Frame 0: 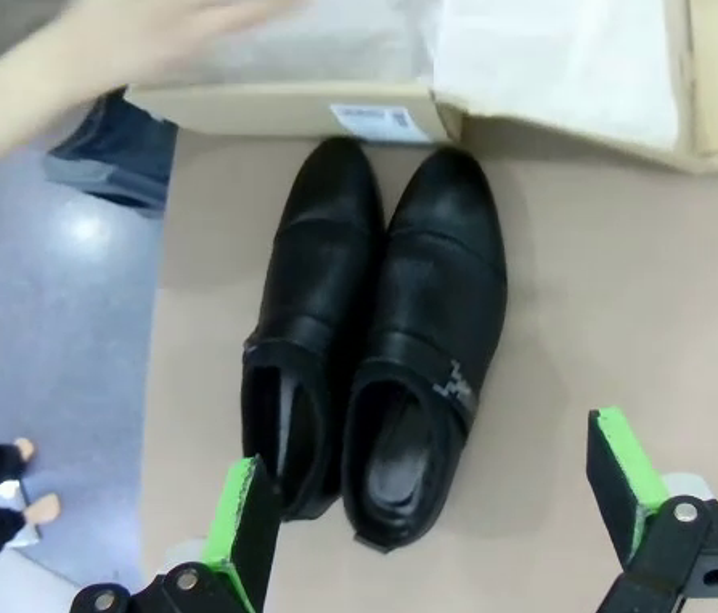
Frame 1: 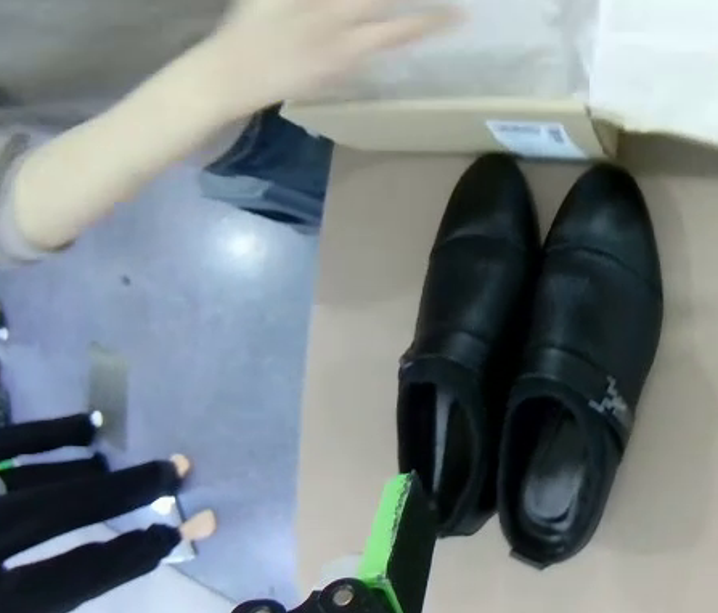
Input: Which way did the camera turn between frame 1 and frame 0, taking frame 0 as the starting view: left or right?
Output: left
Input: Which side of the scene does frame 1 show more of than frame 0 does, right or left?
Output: left
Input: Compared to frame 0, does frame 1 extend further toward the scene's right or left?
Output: left
